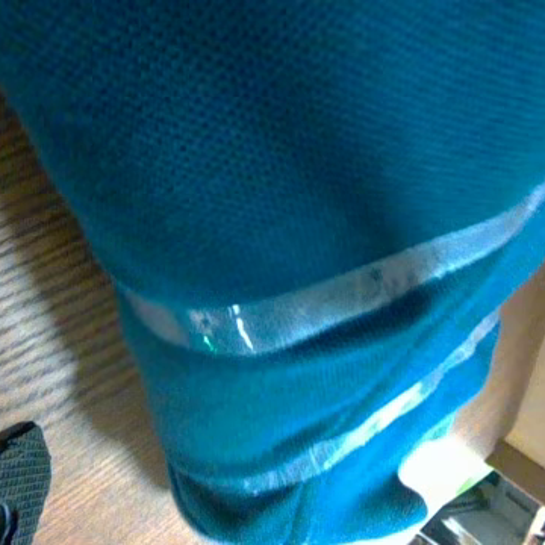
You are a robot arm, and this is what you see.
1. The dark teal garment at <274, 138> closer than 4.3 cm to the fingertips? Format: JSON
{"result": false}
